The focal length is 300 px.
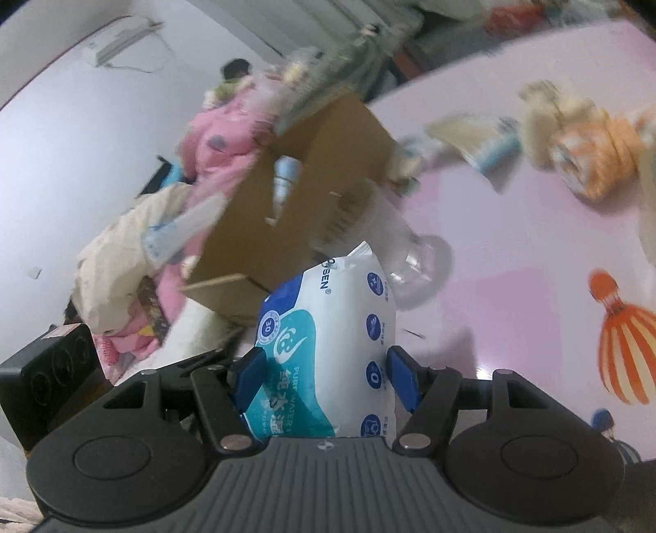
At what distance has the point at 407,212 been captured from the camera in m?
0.315

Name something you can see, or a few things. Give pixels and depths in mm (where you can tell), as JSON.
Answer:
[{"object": "box", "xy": [164, 229], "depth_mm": 566}, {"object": "clear glass", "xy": [393, 242]}]

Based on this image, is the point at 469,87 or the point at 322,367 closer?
the point at 322,367

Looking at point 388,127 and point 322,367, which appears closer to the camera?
point 322,367

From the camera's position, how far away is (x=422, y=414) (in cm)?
6.8

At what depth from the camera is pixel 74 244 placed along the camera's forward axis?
1736 mm

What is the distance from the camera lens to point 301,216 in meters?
0.277

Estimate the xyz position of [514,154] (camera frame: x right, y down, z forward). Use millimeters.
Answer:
(185, -124, 241)

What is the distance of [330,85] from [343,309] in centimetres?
78.6

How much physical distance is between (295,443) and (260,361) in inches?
2.64

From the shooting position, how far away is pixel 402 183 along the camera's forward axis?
351mm

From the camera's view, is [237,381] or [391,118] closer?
[237,381]

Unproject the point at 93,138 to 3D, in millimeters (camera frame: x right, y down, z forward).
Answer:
(-1962, -1195, 1805)

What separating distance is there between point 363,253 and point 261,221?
36.6 centimetres

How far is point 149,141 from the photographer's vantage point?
216.2 cm

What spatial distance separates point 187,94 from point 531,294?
10.646 feet

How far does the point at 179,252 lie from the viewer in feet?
1.912

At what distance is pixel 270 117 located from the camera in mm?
854
